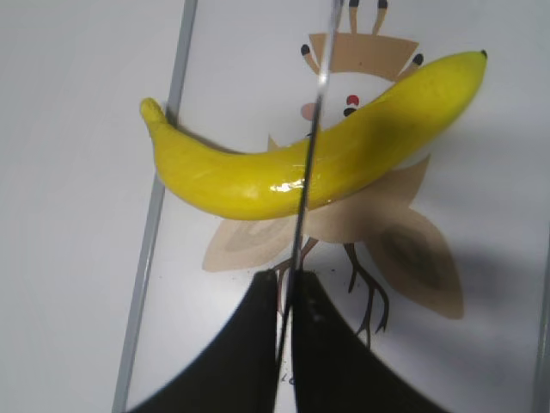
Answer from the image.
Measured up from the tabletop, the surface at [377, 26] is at 0.0 in.
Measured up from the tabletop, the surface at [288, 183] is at 1.4 in.
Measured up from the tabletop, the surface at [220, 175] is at 1.3 in.
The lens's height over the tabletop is 9.2 in.
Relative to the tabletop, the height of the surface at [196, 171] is 1.3 in.
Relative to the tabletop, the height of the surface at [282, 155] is 1.4 in.
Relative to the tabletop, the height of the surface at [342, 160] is 1.4 in.
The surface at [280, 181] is 1.4 in above the tabletop.
